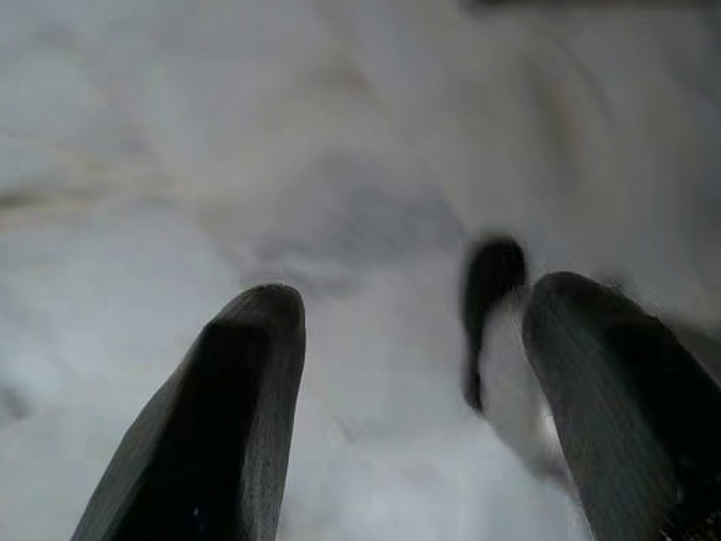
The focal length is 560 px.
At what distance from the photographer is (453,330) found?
24.18 inches

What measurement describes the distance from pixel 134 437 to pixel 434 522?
0.618 m

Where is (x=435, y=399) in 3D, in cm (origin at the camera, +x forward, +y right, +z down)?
(61.6, 8.4, 14.3)

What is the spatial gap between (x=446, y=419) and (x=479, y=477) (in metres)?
0.072

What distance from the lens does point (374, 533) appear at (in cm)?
62.3

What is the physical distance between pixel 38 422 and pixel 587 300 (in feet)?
2.358

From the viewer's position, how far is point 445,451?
615 mm

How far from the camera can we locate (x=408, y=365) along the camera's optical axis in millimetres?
619

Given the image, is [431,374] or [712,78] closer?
[431,374]

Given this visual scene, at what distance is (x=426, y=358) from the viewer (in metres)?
0.617

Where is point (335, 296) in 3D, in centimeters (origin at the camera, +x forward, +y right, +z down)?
(62.8, -2.7, 3.0)

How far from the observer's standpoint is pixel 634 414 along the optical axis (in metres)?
0.063

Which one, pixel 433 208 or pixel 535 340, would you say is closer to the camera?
pixel 535 340

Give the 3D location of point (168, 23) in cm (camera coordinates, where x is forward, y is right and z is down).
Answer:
(79.0, -27.3, -35.1)

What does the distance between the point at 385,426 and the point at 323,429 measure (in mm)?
69

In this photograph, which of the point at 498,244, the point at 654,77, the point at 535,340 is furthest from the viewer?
the point at 654,77

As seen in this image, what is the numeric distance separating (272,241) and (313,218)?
0.054 metres

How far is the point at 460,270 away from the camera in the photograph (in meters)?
0.615

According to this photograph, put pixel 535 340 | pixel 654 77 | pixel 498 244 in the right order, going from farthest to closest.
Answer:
pixel 654 77 > pixel 498 244 > pixel 535 340

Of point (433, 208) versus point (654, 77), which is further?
point (654, 77)

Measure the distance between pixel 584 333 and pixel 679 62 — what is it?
840 millimetres

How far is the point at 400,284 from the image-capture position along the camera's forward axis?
2.039 ft

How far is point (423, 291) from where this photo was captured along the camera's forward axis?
61.9cm
